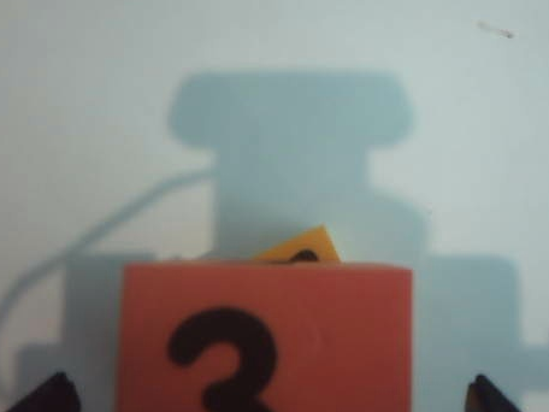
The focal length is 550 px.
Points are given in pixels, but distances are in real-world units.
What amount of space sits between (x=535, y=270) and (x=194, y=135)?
0.131m

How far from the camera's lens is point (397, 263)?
192 mm

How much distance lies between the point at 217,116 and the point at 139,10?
0.050 metres

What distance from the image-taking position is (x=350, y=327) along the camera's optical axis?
94 millimetres

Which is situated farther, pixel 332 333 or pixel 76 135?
pixel 76 135

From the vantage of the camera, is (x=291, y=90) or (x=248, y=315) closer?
(x=248, y=315)

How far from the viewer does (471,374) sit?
0.614 ft

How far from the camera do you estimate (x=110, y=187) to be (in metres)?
0.204

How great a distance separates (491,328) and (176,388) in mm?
130

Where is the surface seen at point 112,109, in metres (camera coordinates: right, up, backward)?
(-0.059, 0.036, -0.205)

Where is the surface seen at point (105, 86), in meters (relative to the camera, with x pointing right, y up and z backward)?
(-0.062, 0.044, -0.206)

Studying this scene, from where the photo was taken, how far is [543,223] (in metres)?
0.187

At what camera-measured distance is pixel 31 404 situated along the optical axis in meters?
0.089

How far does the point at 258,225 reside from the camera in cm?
19.8

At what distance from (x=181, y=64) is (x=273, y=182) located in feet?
0.183

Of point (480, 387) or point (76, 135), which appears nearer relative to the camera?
point (480, 387)

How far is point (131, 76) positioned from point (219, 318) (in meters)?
0.136

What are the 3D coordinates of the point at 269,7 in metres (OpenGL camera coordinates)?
(-0.002, 0.074, -0.202)

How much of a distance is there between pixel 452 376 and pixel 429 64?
0.111 metres

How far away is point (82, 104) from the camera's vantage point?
207 millimetres

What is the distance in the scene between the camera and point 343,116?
19.7 cm
